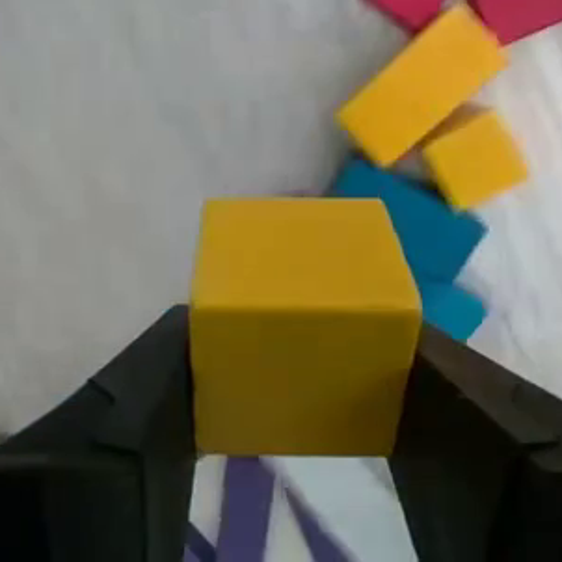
- Is it false that the blue block located at [441, 233] sits left of the photo's centre?
- yes
- Which side of the blue block located at [441, 233], left or right from the camera's view, can a gripper come in from sideways with no risk of bumping the yellow block located at [306, 294]?
- right
- If the gripper traveled in a straight line from the camera to each object, which trip would be shorter, the yellow block located at [306, 294] or the blue block located at [441, 233]?
- the yellow block
- If the blue block located at [441, 233] and the yellow block located at [306, 294] swapped places, would the blue block located at [441, 233] look bigger to the camera afterward?
- yes
